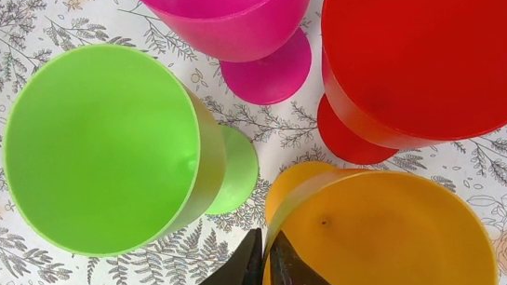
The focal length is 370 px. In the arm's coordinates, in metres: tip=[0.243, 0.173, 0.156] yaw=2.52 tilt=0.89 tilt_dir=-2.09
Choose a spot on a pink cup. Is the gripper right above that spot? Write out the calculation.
Pink cup: at (239, 14)
Where the gripper would land: (293, 216)
Error right in the image ~ -0.007 m
Error up in the image ~ 0.084 m
Image right, in the arm's axes = (cos(yaw), sin(yaw)) = (cos(2.52), sin(2.52)) = (-0.813, 0.582)
Image up, in the arm's axes = (-sin(yaw), cos(yaw)) = (-0.582, -0.813)
Move = error right * image right + error up * image up = -0.007 * (-0.813, 0.582) + 0.084 * (-0.582, -0.813) = (-0.043, -0.072) m
Target = tip + move = (0.243, 0.173) + (-0.043, -0.072) = (0.200, 0.101) m
Distance to move = sqrt((-0.043)**2 + (-0.072)**2) = 0.084 m
Lined up (within 0.02 m)? 0.084 >= 0.02, so no
